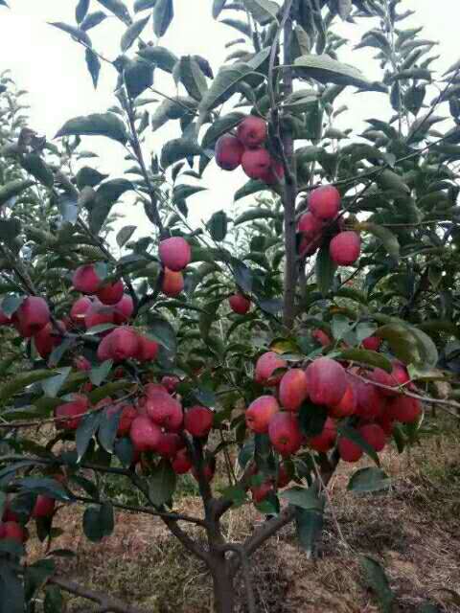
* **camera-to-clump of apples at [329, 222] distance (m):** 1.5
